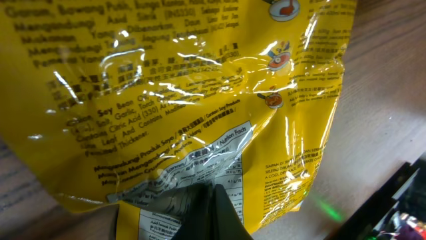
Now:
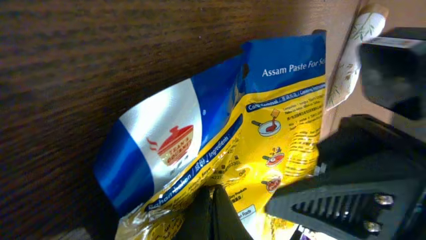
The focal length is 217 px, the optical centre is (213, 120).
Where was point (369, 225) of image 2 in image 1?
out of view
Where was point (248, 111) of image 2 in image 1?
out of view
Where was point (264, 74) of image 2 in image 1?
out of view
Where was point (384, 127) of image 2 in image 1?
out of view
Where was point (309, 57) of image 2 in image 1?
out of view
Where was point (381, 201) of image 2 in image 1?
out of view
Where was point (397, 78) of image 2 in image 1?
out of view
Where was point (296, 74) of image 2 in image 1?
out of view
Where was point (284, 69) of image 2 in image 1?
out of view
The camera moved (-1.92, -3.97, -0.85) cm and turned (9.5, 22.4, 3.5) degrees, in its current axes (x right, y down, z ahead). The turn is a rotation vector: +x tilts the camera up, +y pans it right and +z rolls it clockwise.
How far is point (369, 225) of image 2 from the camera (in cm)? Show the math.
Match in image 1: out of view, so can't triangulate
Depth: about 13.0 cm
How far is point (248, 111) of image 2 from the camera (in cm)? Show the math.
Match in image 1: out of view, so can't triangulate
Depth: about 10.6 cm
